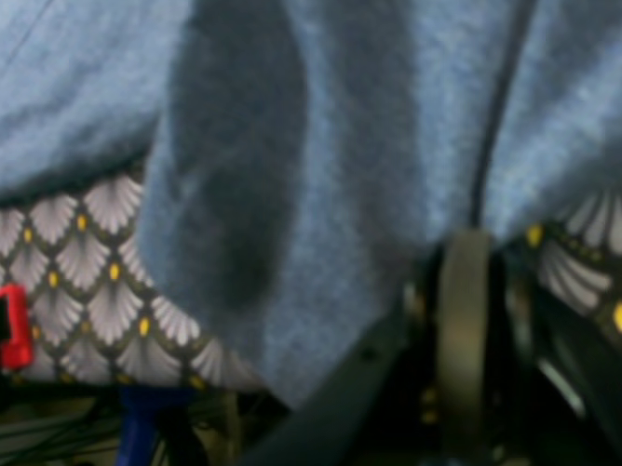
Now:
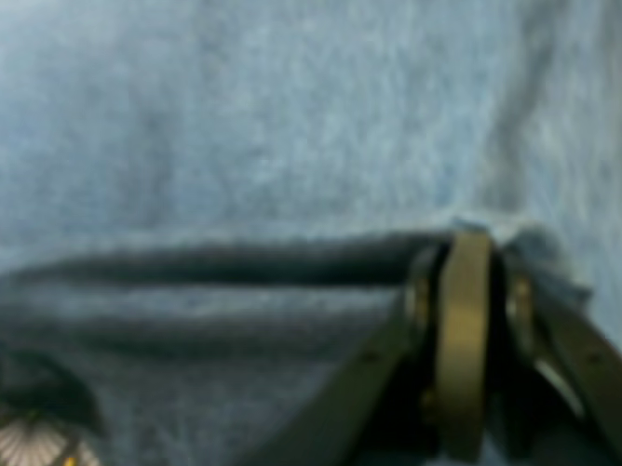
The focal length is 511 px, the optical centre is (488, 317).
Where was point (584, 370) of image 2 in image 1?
on the gripper
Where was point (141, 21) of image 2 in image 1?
out of view
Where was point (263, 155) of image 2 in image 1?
out of view
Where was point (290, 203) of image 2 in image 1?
out of view
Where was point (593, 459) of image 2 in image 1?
on the gripper
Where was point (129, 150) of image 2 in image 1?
out of view
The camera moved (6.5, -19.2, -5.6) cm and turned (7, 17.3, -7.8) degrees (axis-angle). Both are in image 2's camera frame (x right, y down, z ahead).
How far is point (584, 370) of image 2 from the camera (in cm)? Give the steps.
In image 1: it moves with the camera, so can't triangulate
Depth ~ 8.0 cm
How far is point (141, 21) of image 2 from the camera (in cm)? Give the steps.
In image 1: out of view, so can't triangulate
Depth ~ 19.5 cm
